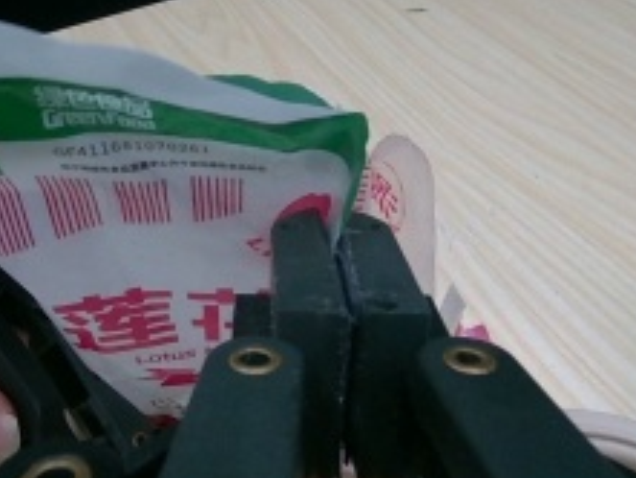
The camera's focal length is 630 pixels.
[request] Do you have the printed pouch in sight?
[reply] yes
